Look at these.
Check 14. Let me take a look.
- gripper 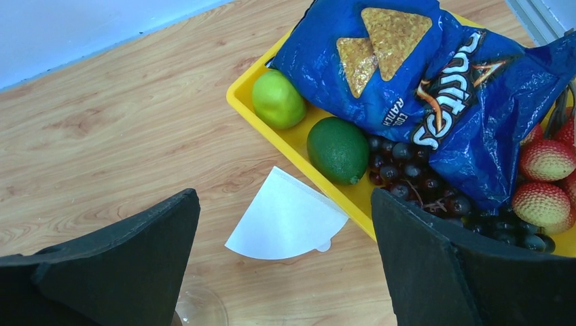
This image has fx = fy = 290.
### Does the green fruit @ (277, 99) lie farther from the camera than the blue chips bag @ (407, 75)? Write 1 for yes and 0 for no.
1

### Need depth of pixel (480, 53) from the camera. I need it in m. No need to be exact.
0.27 m.

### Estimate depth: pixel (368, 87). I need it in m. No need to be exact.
0.27 m.

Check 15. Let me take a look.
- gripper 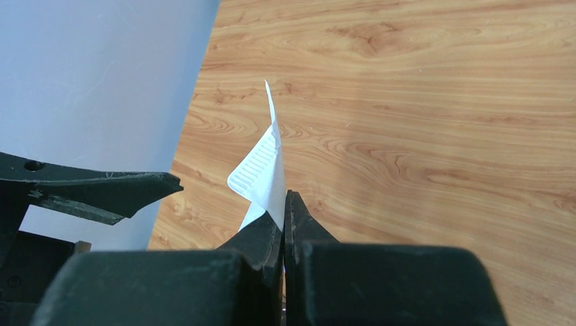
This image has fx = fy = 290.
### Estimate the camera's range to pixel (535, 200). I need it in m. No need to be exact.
0.31 m.

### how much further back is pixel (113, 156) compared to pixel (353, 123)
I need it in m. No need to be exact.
0.19 m.

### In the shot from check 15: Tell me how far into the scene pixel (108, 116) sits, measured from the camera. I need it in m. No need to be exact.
0.61 m.

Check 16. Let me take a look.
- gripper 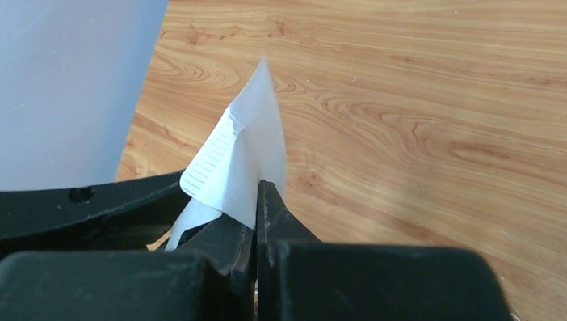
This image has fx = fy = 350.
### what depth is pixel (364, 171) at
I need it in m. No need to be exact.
0.41 m.

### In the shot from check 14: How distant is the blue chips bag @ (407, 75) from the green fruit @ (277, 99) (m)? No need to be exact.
0.14 m.

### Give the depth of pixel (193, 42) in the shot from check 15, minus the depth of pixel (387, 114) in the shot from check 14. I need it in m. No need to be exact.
0.46 m.

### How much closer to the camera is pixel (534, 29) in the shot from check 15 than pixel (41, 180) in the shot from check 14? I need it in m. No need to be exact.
0.15 m.

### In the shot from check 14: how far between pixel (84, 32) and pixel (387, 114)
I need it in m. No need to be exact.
0.59 m.

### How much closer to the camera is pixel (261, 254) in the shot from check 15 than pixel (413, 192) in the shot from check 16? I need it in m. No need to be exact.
0.31 m.

